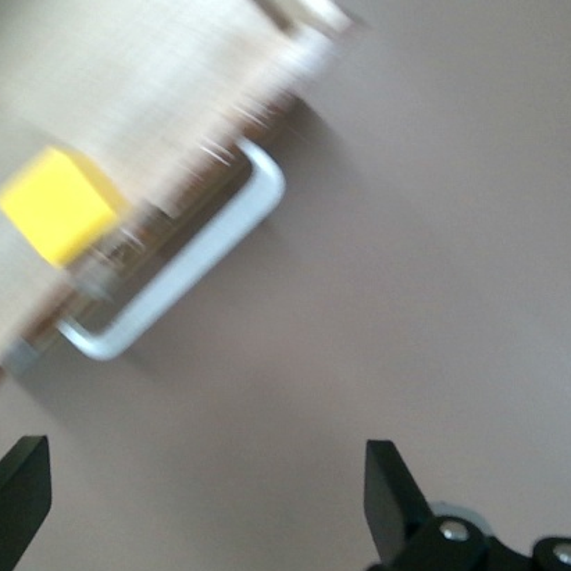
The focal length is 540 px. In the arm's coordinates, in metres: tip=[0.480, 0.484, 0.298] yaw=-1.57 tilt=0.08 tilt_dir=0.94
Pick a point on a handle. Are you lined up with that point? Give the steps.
Handle: pixel (261, 193)
Going straight down, the gripper lands at: (255, 301)
Offset right in the image ≈ 0.011 m
Offset up in the image ≈ 0.086 m
Image right, in the arm's axes = (cos(yaw), sin(yaw)) = (cos(-1.57), sin(-1.57)) = (0.001, -1.000)
Image up, in the arm's axes = (-sin(yaw), cos(yaw)) = (1.000, 0.001)
Move = offset right · image right + offset up · image up = 0.011 · (0.001, -1.000) + 0.086 · (1.000, 0.001) = (0.086, -0.011) m
Goal = tip + move = (0.480, 0.484) + (0.086, -0.011) = (0.566, 0.473) m
Length of the move = √(0.086² + (-0.011)²) = 0.087 m
Lined up (within 0.02 m)? 0.087 ≥ 0.02, so no
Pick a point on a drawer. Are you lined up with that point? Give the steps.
Drawer: pixel (138, 46)
Going straight down, the gripper lands at: (255, 301)
Offset right in the image ≈ -0.064 m
Offset up in the image ≈ 0.178 m
Image right, in the arm's axes = (cos(yaw), sin(yaw)) = (cos(-1.57), sin(-1.57)) = (0.001, -1.000)
Image up, in the arm's axes = (-sin(yaw), cos(yaw)) = (1.000, 0.001)
Move = offset right · image right + offset up · image up = -0.064 · (0.001, -1.000) + 0.178 · (1.000, 0.001) = (0.178, 0.064) m
Goal = tip + move = (0.480, 0.484) + (0.178, 0.064) = (0.658, 0.548) m
Length of the move = √(0.178² + 0.064²) = 0.189 m
Lined up (within 0.02 m)? 0.189 ≥ 0.02, so no
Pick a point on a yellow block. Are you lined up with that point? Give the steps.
Yellow block: pixel (60, 200)
Going straight down, the gripper lands at: (255, 301)
Offset right in the image ≈ -0.098 m
Offset up in the image ≈ 0.083 m
Image right, in the arm's axes = (cos(yaw), sin(yaw)) = (cos(-1.57), sin(-1.57)) = (0.001, -1.000)
Image up, in the arm's axes = (-sin(yaw), cos(yaw)) = (1.000, 0.001)
Move = offset right · image right + offset up · image up = -0.098 · (0.001, -1.000) + 0.083 · (1.000, 0.001) = (0.083, 0.098) m
Goal = tip + move = (0.480, 0.484) + (0.083, 0.098) = (0.563, 0.582) m
Length of the move = √(0.083² + 0.098²) = 0.128 m
Lined up (within 0.02 m)? 0.128 ≥ 0.02, so no
